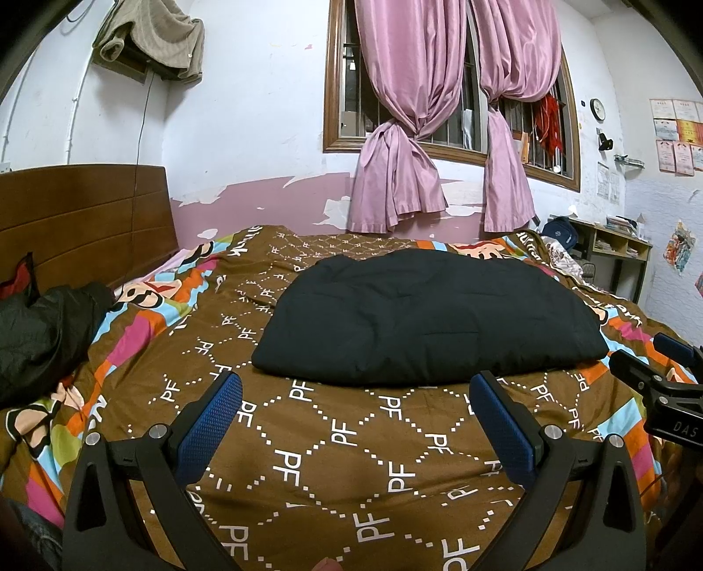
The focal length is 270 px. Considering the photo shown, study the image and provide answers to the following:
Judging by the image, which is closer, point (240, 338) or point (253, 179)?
point (240, 338)

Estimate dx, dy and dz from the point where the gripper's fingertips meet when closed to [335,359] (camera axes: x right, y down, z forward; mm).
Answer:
(-19, 36, 163)

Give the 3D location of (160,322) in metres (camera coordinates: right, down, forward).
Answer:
(-0.447, 0.061, 0.507)

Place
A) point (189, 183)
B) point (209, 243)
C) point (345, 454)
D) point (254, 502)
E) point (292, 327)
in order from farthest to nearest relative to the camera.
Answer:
point (189, 183) > point (209, 243) > point (292, 327) > point (345, 454) > point (254, 502)

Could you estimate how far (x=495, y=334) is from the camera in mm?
293

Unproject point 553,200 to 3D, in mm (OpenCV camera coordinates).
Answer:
(1340, -642, 1346)

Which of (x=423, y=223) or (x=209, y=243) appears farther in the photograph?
(x=423, y=223)

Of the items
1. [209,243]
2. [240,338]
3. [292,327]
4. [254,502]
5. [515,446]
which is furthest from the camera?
[209,243]

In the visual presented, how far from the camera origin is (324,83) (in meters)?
1.056

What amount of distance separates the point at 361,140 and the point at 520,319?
1.219m

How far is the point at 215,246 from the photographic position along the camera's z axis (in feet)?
3.310

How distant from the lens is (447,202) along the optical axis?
4.369 ft

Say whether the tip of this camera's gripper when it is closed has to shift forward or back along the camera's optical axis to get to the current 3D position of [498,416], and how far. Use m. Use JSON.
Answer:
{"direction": "back", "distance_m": 0.054}

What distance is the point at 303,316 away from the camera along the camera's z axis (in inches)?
12.97

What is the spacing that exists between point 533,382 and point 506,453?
0.311 meters

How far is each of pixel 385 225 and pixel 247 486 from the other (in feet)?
3.977

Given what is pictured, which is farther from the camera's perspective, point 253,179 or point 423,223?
point 423,223

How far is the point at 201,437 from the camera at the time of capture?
0.069 m

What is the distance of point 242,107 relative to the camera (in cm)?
105.4

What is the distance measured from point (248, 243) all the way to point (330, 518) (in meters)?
0.959

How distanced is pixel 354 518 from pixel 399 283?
0.972 feet

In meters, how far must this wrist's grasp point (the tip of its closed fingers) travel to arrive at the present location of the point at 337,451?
0.151

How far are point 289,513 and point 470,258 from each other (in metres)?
0.464

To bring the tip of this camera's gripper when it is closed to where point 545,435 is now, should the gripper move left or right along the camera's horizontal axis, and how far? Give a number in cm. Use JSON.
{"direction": "right", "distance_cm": 6.0}

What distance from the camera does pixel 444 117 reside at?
44.50 inches

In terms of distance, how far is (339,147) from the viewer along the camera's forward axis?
1.193m

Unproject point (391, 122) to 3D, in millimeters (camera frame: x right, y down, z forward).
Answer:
(197, -887, 1164)
